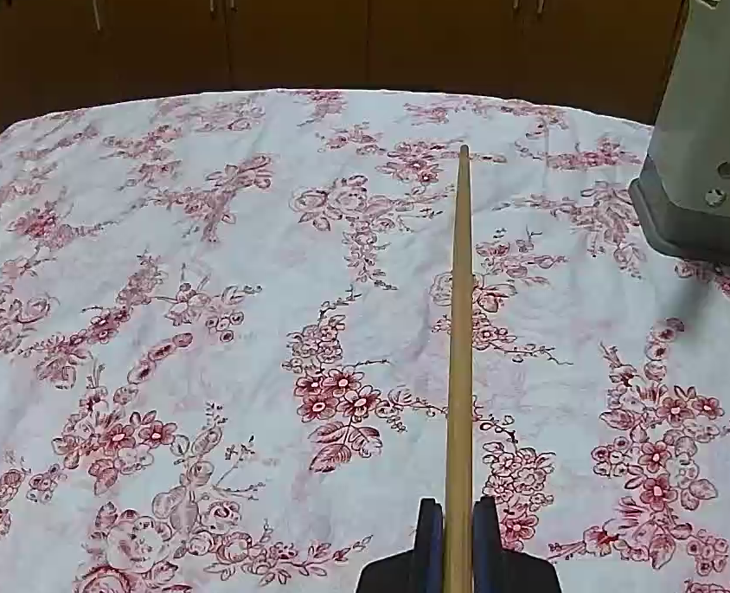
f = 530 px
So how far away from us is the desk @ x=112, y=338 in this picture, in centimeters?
17.6
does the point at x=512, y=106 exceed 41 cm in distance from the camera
no
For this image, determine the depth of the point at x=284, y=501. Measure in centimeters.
13.0
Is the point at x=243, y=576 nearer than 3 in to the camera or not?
no
